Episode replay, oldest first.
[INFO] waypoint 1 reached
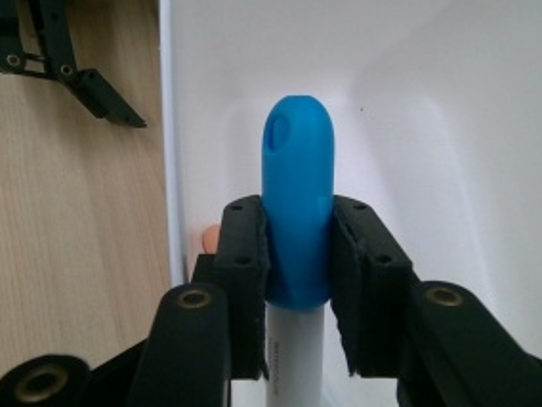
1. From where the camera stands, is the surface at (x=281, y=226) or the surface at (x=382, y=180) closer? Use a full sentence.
In the comparison between the surface at (x=281, y=226) and the surface at (x=382, y=180), the closer to the camera is the surface at (x=281, y=226).
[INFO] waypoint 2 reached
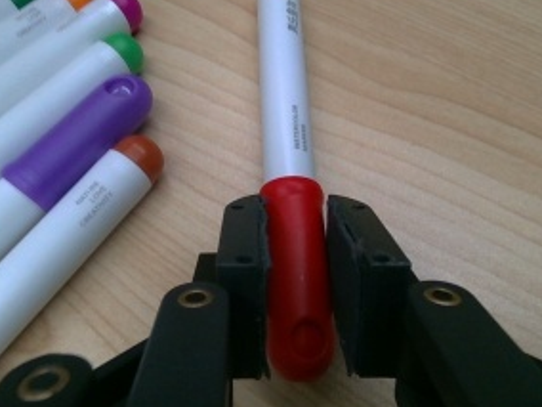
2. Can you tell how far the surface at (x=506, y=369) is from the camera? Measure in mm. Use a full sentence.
From where the picture was taken, the surface at (x=506, y=369) is about 51mm away.
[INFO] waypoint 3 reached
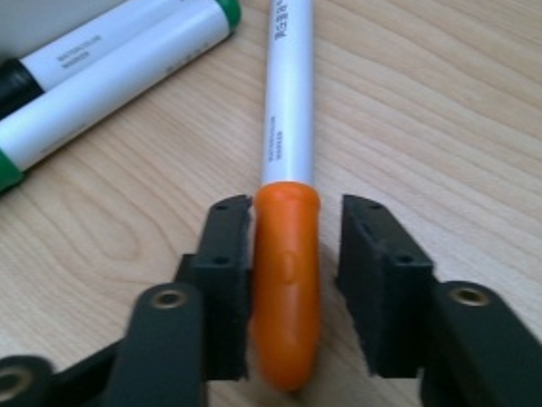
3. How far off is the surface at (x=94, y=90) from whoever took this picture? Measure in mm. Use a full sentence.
The image puts the surface at (x=94, y=90) at a depth of 119mm.
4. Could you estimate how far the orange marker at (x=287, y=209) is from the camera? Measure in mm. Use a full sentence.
The camera is separated from the orange marker at (x=287, y=209) by 87mm.
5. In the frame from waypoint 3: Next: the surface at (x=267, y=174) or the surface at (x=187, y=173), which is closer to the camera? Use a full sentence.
Comparing the surface at (x=267, y=174) with the surface at (x=187, y=173), the nearer to the camera is the surface at (x=267, y=174).
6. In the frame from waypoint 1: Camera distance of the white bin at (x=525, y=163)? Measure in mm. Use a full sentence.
As far as I can tell, the white bin at (x=525, y=163) is 218mm from the camera.
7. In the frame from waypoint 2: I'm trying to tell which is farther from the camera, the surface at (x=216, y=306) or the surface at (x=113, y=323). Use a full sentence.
Of the surface at (x=216, y=306) and the surface at (x=113, y=323), the one with the larger depth is the surface at (x=113, y=323).
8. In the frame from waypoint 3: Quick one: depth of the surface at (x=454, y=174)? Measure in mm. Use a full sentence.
The surface at (x=454, y=174) is at a depth of 126mm.
